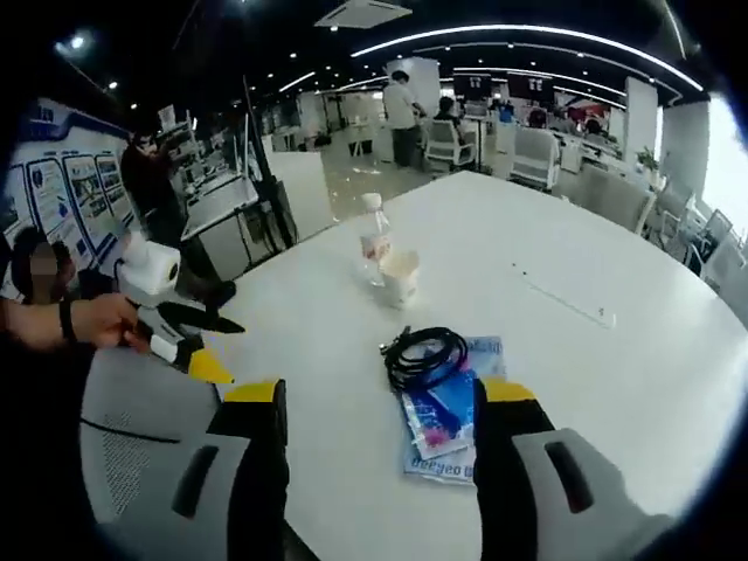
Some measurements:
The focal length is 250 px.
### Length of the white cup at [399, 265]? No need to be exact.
About 4 in

